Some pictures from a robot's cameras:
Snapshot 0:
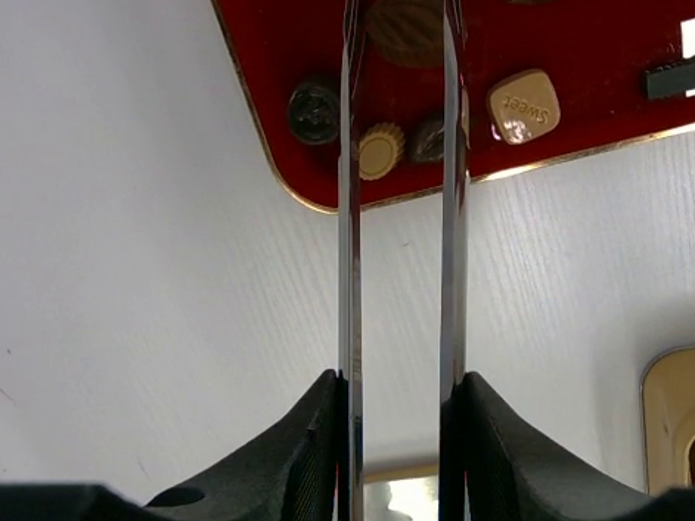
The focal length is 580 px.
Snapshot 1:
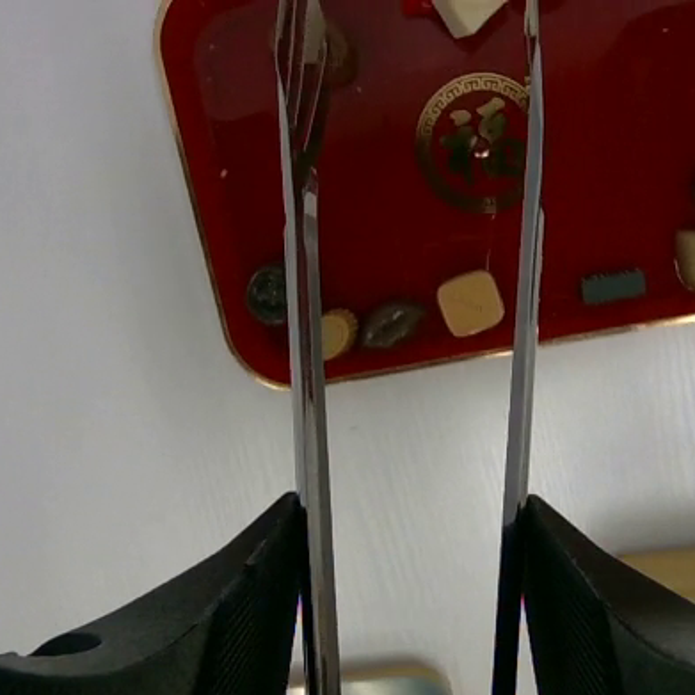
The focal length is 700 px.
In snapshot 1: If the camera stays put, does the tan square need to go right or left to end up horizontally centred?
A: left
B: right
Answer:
A
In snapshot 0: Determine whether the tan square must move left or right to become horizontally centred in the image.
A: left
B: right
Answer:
A
